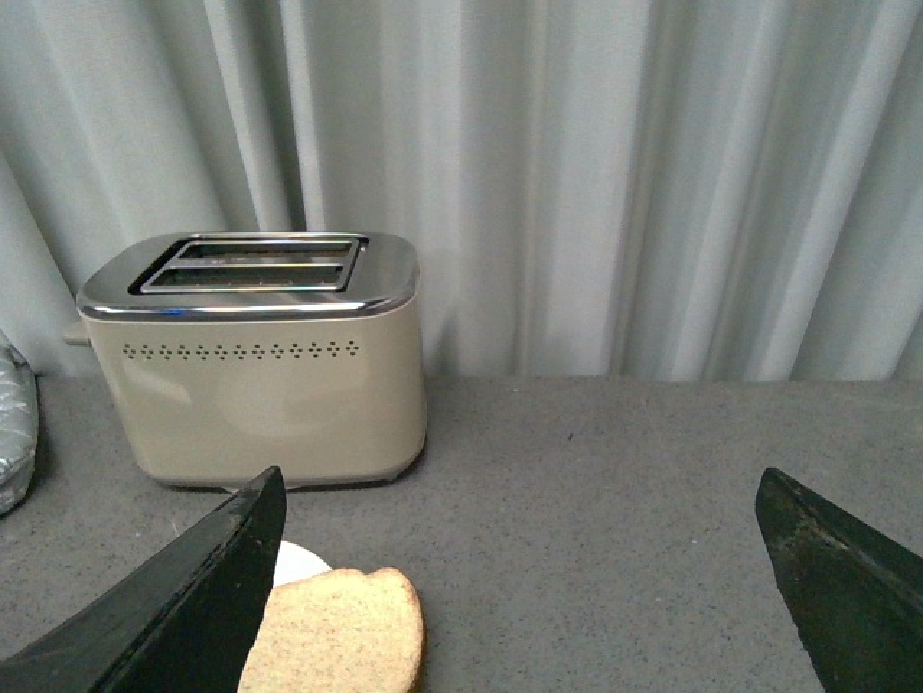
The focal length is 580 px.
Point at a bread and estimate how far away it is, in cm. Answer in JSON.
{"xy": [339, 628], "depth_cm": 35.6}
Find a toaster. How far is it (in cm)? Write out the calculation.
Location: (261, 376)
Opposite edges: (98, 360), (421, 360)
Span in pixels = 421 - 98 = 323 px
True span ~ 24.1 cm
Distance = focal length * true span / span in pixels = 580 * 24.1 / 323 = 43.3 cm
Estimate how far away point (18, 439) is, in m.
0.51
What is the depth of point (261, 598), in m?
0.09
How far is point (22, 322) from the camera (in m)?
0.61
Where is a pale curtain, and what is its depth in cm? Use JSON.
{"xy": [606, 173], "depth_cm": 53.9}
